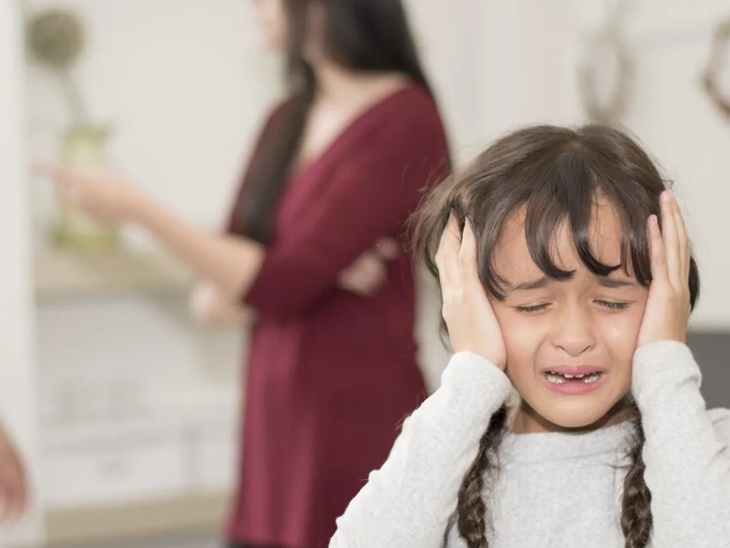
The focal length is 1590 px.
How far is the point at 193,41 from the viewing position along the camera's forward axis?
145 inches

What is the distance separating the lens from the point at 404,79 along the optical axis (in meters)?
2.17

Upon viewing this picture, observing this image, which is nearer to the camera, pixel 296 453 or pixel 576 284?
pixel 576 284

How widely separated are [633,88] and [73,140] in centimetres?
130

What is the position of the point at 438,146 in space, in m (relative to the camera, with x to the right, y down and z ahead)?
(0.10, -0.17, 2.12)

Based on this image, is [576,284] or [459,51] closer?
[576,284]

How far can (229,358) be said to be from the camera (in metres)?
3.73

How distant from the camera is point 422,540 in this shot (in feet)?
4.29

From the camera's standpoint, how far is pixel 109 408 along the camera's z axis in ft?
11.3

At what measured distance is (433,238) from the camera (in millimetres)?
1461

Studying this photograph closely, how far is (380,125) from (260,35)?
172cm

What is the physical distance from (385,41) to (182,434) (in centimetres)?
150

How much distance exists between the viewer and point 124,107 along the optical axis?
361 cm

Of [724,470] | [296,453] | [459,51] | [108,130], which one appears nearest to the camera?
[724,470]

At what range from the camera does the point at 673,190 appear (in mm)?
1436

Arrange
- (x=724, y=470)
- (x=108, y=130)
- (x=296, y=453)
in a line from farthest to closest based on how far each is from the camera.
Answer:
1. (x=108, y=130)
2. (x=296, y=453)
3. (x=724, y=470)

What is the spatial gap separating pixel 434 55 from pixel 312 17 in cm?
184

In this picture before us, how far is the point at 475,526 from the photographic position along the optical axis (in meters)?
1.35

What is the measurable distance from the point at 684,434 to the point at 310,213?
91 cm

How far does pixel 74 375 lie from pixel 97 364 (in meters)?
0.06

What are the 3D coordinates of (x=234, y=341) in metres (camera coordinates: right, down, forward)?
(-0.31, 0.16, 3.75)

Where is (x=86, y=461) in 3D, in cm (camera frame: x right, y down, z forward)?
(-58, 39, 328)

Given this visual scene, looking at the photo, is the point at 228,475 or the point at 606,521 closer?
the point at 606,521
